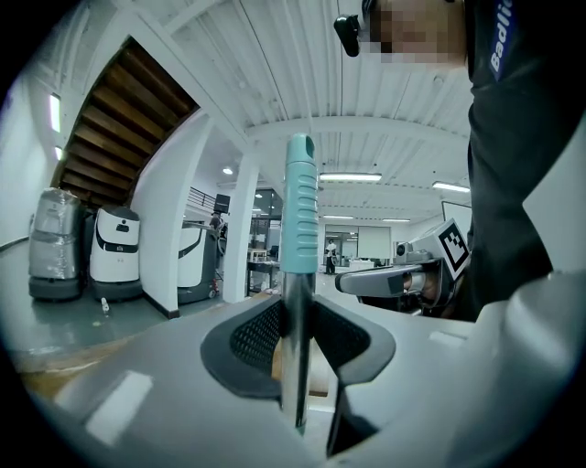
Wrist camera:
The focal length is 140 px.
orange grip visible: N
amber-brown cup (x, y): no amber-brown cup in this image
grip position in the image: (299, 206)
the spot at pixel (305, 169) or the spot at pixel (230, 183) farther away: the spot at pixel (230, 183)
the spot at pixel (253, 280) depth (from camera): 2.42 m
